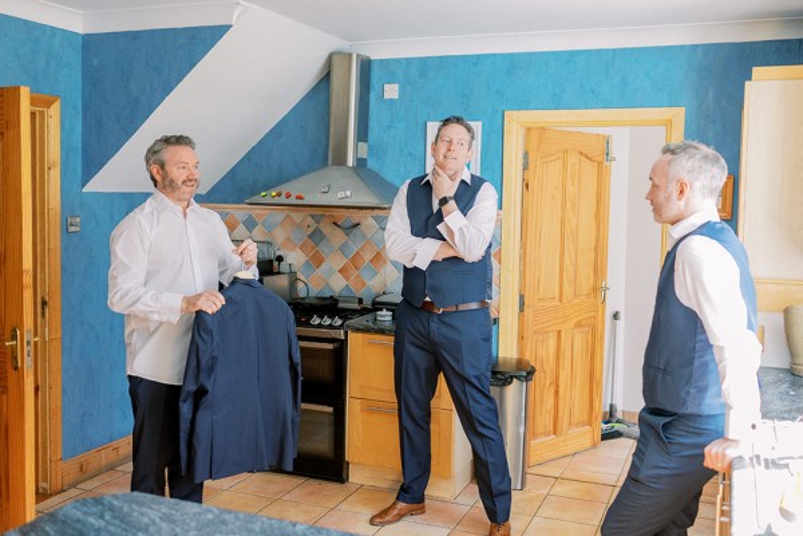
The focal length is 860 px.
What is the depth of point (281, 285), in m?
4.97
